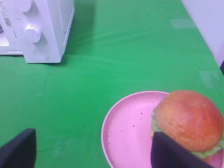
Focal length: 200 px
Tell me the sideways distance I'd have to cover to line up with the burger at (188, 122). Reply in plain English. The side-to-side move that centers the gripper on the burger at (188, 122) is 14.1 centimetres right.
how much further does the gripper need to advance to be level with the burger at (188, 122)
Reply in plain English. Ignoring sideways offset, the burger at (188, 122) is ahead of the fingertips along the gripper's axis by 16.8 centimetres.
